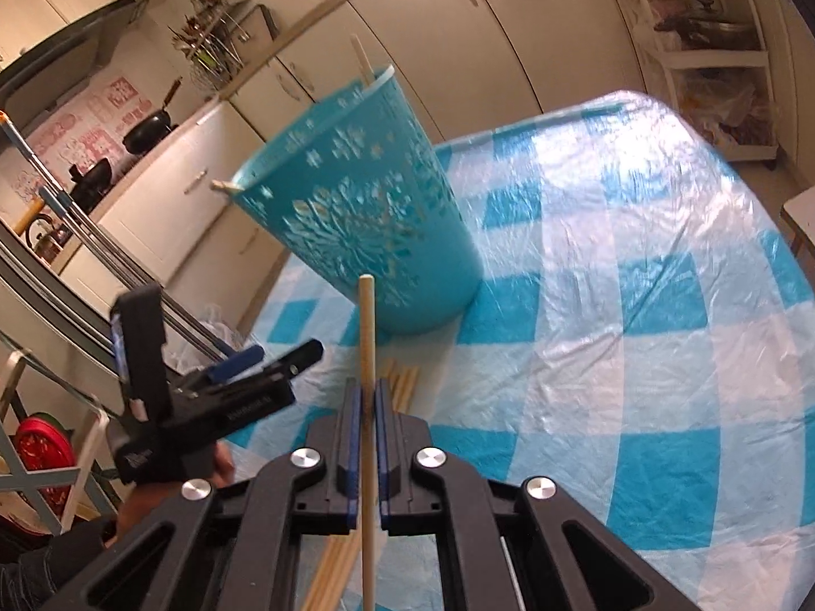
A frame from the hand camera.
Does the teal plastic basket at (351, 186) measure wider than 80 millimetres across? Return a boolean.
true
